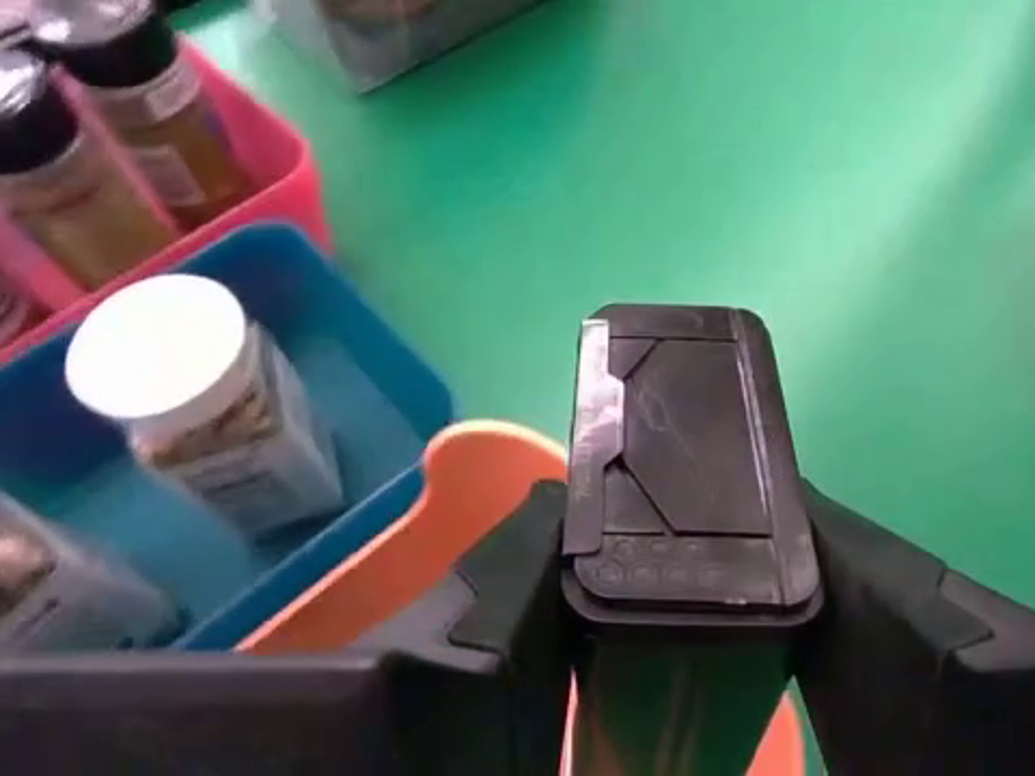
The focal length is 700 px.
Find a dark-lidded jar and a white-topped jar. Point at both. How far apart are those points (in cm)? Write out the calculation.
Dark-lidded jar: pixel (108, 39), depth ≈ 25.8 cm
White-topped jar: pixel (180, 369), depth ≈ 18.9 cm
Offset across the image ≈ 14.4 cm
Depth offset = 25.8 - 18.9 = 6.9 cm
Straight-line distance = √(offset across the image² + depth offset²) = √(14.4² + 6.9²) = 16.0 cm
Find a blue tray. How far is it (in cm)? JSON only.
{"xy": [7, 432], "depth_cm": 25.2}
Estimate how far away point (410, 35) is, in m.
0.392
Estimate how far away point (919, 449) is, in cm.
30.5
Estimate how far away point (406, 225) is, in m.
0.360
